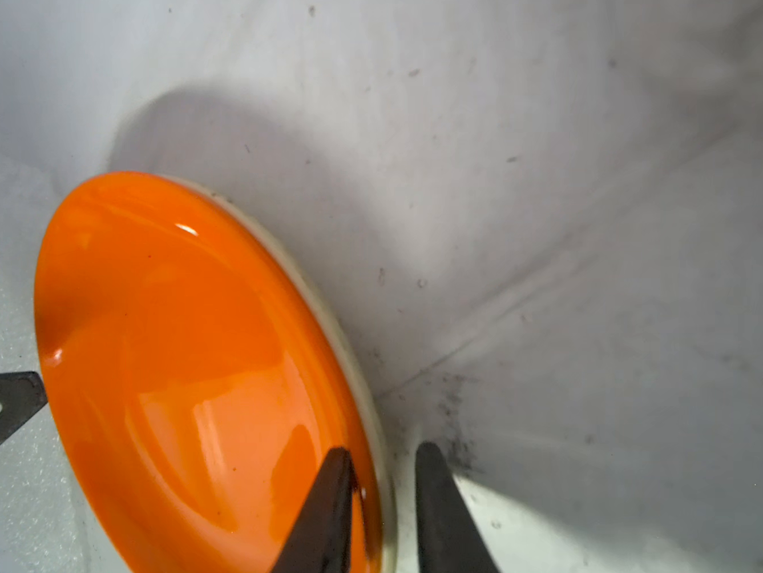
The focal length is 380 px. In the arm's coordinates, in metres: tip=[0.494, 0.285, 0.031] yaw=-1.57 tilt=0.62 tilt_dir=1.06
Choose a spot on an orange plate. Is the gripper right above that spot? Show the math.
Orange plate: pixel (201, 401)
Going straight down, the gripper lands at: (381, 470)
Gap right in the picture ≈ -0.069 m
Gap up in the picture ≈ -0.003 m
Picture right, in the arm's axes = (cos(yaw), sin(yaw)) = (cos(-1.57), sin(-1.57)) = (0.001, -1.000)
Picture up, in the arm's axes = (-sin(yaw), cos(yaw)) = (1.000, 0.001)
Move = gap right × picture right + gap up × picture up = -0.069 × (0.001, -1.000) + (-0.003) × (1.000, 0.001) = (-0.003, 0.069) m
New position = tip + move = (0.494, 0.285) + (-0.003, 0.069) = (0.491, 0.354) m
Distance to move = √((-0.003)² + 0.069²) = 0.069 m
Lined up (within 0.02 m)? 0.069 ≥ 0.02, so no
